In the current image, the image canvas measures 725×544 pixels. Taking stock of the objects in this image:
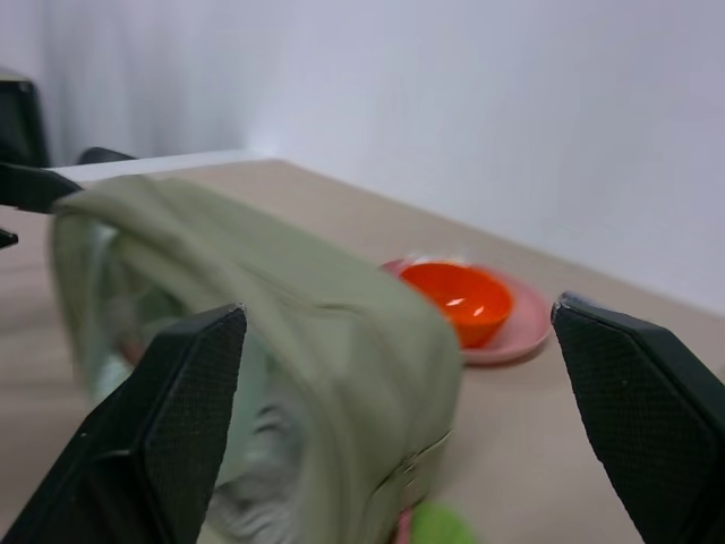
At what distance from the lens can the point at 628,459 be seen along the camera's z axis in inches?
2.95

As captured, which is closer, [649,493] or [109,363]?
[649,493]

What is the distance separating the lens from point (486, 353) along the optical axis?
0.385 m

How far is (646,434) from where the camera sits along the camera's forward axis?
0.070 m

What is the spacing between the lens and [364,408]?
0.562 ft

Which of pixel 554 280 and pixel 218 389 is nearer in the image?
pixel 218 389

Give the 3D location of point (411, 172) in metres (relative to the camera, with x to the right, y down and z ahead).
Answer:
(0.094, -0.170, 0.765)

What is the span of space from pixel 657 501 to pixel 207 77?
111.0 cm

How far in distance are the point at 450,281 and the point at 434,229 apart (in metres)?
0.258

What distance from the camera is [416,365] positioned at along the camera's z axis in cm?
19.7

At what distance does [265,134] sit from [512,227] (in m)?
0.551

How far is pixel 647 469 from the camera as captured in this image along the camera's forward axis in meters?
0.070

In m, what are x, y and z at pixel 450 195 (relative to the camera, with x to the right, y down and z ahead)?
(0.153, -0.125, 0.730)

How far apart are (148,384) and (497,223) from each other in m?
0.678

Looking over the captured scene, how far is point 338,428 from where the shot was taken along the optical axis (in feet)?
0.542

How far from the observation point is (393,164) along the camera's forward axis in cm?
78.5

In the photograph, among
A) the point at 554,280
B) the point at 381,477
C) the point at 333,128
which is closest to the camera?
the point at 381,477
